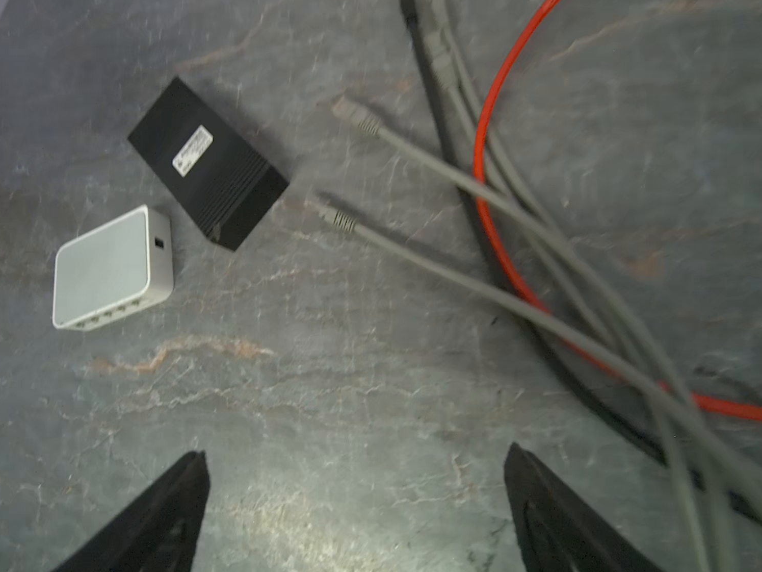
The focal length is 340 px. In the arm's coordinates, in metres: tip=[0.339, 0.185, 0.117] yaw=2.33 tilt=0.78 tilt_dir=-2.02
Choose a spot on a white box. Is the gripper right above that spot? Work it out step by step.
White box: at (111, 278)
Where the gripper would land: (416, 418)
Offset right in the picture ≈ -0.229 m
Offset up in the picture ≈ 0.089 m
Picture right, in the arm's axes = (cos(yaw), sin(yaw)) = (cos(2.33), sin(2.33)) = (-0.688, 0.725)
Picture up, in the arm's axes = (-sin(yaw), cos(yaw)) = (-0.725, -0.688)
Move = offset right × picture right + offset up × picture up = -0.229 × (-0.688, 0.725) + 0.089 × (-0.725, -0.688) = (0.093, -0.227) m
Target = tip + move = (0.339, 0.185) + (0.093, -0.227) = (0.432, -0.042) m
Length of the move = √(0.093² + (-0.227)²) = 0.245 m
Lined up (within 0.02 m)? 0.245 ≥ 0.02, so no
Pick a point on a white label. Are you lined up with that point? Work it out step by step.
White label: at (200, 140)
Where the gripper would land: (416, 418)
Offset right in the picture ≈ -0.155 m
Offset up in the picture ≈ 0.186 m
Picture right, in the arm's axes = (cos(yaw), sin(yaw)) = (cos(2.33), sin(2.33)) = (-0.688, 0.725)
Picture up, in the arm's axes = (-sin(yaw), cos(yaw)) = (-0.725, -0.688)
Move = offset right × picture right + offset up × picture up = -0.155 × (-0.688, 0.725) + 0.186 × (-0.725, -0.688) = (-0.028, -0.240) m
Target = tip + move = (0.339, 0.185) + (-0.028, -0.240) = (0.311, -0.055) m
Length of the move = √((-0.028)² + (-0.240)²) = 0.242 m
Lined up (within 0.02 m)? 0.242 ≥ 0.02, so no
